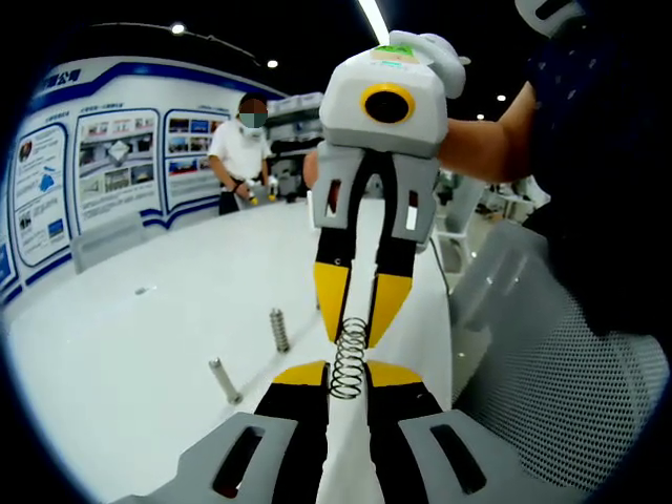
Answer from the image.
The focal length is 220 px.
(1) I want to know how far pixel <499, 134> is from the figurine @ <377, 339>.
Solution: Not in frame.
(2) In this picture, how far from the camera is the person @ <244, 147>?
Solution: 126.0 centimeters.
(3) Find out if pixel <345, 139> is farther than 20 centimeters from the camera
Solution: No.
